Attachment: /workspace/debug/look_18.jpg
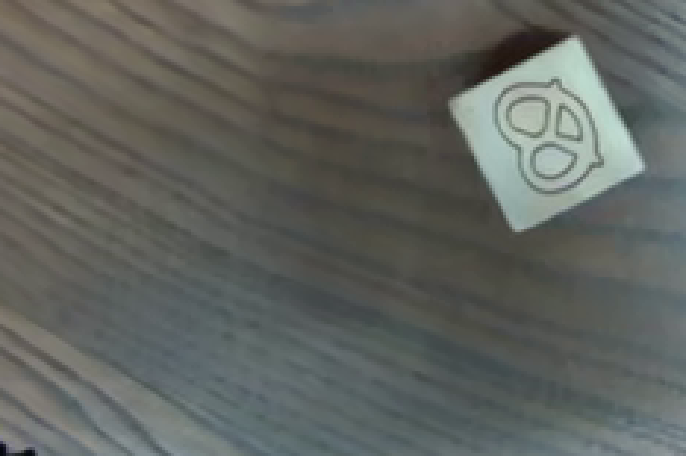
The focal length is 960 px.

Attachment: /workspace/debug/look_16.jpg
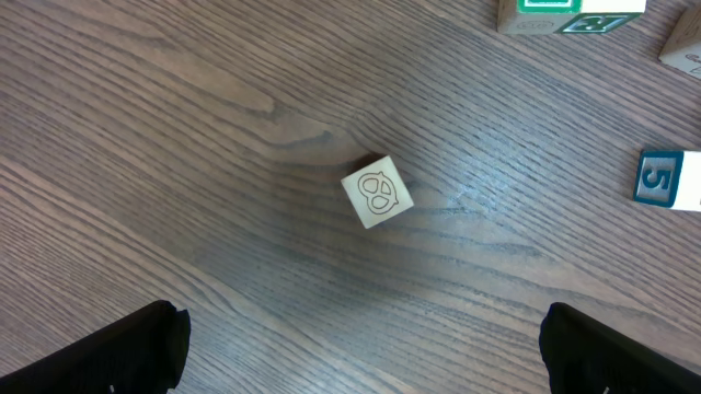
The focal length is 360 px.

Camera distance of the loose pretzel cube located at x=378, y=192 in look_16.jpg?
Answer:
19.0 centimetres.
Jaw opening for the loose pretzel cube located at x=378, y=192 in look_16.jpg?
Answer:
Best guess: 2.9 centimetres.
